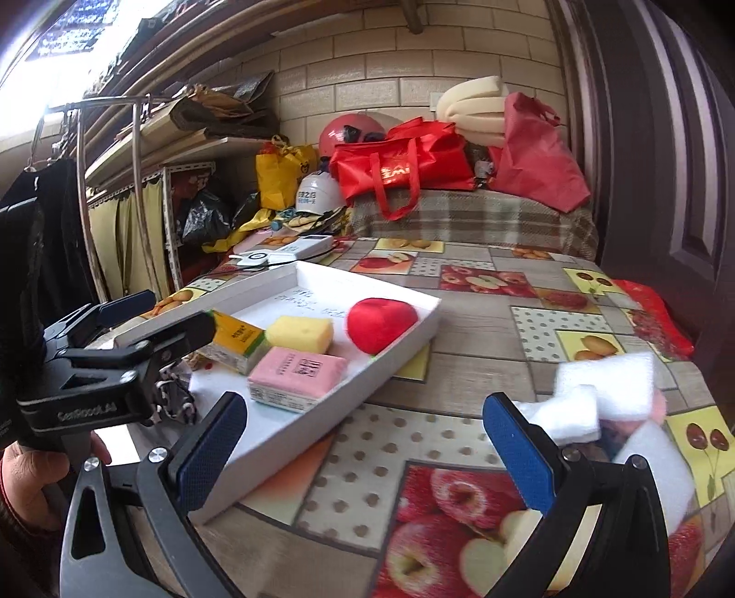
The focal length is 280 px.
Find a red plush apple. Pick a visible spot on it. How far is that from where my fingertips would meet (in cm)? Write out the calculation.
Where the fingertips would meet: at (366, 390), depth ≈ 12.9 cm
Red plush apple: at (376, 322), depth ≈ 25.0 cm
Ahead = object depth − fingertip depth = 25.0 − 12.9 = 12.1 cm
Right of the fingertips ≈ 1.0 cm
Down from the fingertips ≈ -2.8 cm
Distance = √(ahead² + right² + down²) = √(12.1² + 1.0² + (-2.8)²) = 12.5 cm
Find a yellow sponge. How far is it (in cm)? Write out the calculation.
Pixel: (310, 335)
Opposite edges: (265, 332), (332, 336)
Size in pixels = √((332 − 265)² + (336 − 332)²) = 67 px
Physical size ≈ 6.7 cm
Depth = focal length × physical size / size in pixels = 280 × 6.7 / 67 = 28.0 cm
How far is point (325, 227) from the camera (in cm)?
88.7
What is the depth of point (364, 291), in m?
0.353
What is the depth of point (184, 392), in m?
0.201
